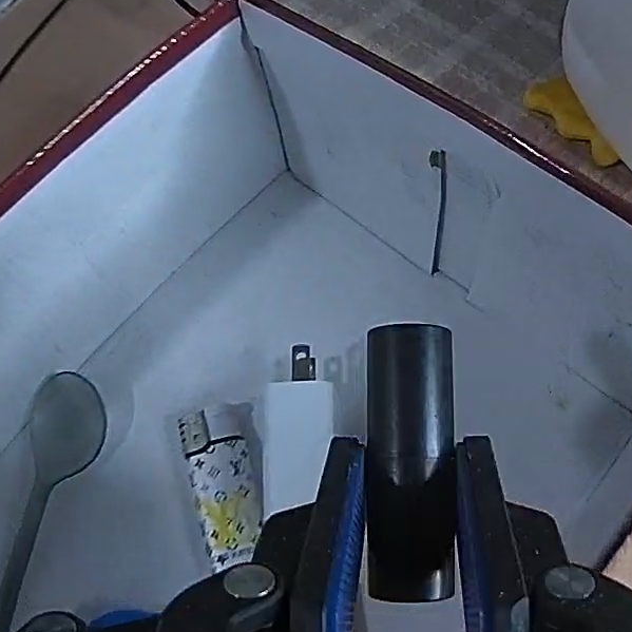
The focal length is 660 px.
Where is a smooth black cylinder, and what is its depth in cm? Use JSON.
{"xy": [407, 367], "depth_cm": 11.8}
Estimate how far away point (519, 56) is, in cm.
32.3
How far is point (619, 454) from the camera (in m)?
0.222
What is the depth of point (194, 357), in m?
0.246
